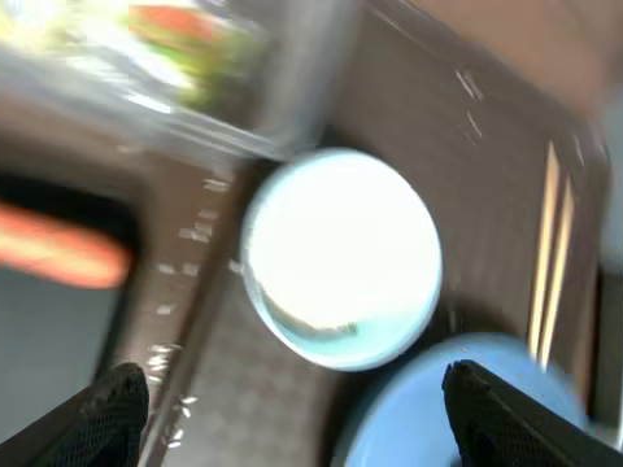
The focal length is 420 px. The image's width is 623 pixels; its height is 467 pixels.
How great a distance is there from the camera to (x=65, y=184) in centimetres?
23.0

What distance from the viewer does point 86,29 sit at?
0.194 meters

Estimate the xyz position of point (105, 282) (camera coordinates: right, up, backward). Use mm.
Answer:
(-103, -24, -206)

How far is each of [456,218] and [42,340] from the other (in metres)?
0.282

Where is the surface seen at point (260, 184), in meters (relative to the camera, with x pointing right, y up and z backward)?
(-0.033, 0.031, -0.270)

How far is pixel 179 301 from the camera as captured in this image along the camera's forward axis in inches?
9.71

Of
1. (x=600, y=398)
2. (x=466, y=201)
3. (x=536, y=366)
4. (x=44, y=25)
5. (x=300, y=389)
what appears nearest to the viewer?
(x=44, y=25)

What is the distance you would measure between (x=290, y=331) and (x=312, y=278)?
0.117ft

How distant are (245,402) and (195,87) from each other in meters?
0.187

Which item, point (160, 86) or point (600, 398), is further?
point (600, 398)

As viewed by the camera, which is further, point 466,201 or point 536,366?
point 466,201

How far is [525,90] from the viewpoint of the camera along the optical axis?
0.359 meters

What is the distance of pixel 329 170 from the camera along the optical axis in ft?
0.809

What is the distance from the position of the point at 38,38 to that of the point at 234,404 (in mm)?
223

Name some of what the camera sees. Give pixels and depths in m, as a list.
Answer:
- orange carrot (24, 234): 0.198 m
- white bowl (340, 261): 0.270 m

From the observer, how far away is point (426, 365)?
295mm

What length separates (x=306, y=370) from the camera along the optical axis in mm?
272

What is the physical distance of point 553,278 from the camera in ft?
1.156
